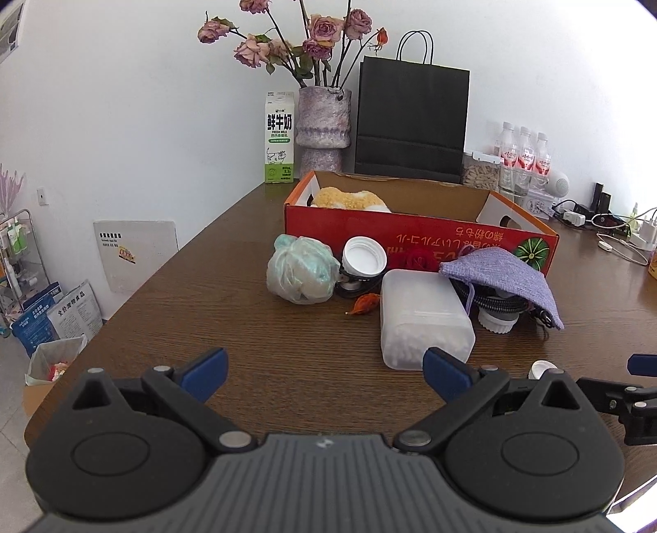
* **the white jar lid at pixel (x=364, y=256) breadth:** 4.3 centimeters
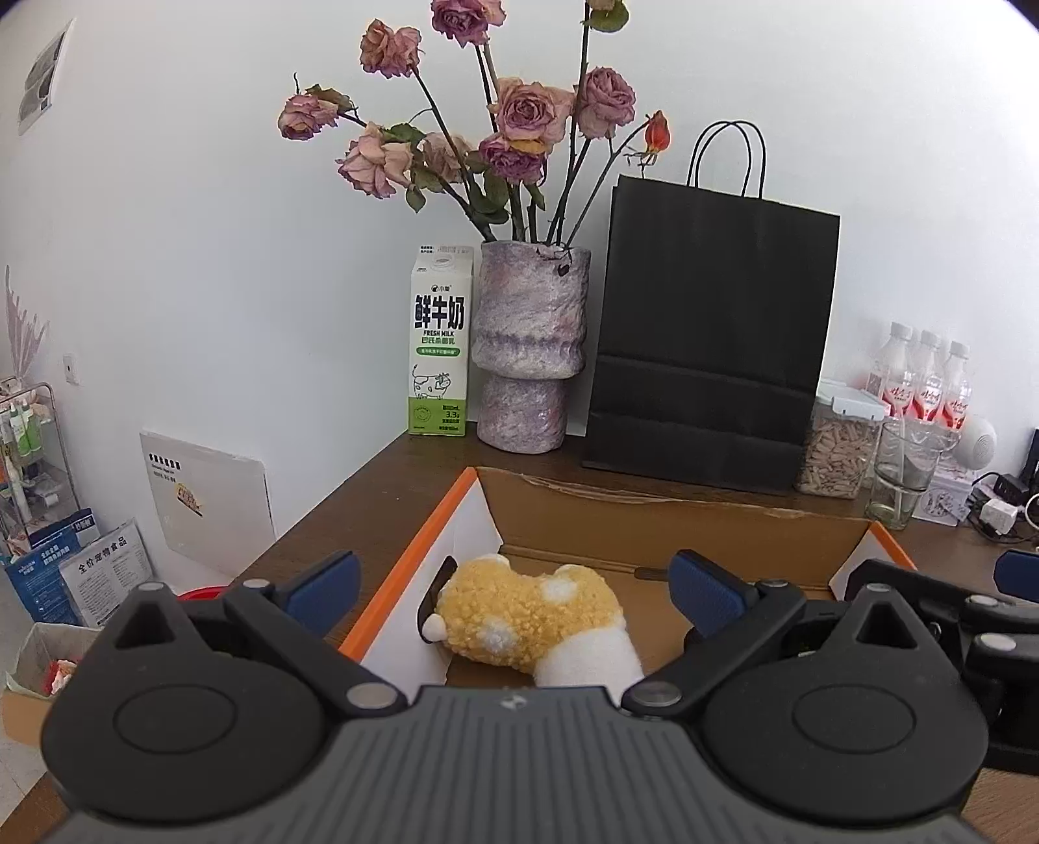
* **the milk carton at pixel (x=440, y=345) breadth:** 7.2 centimeters
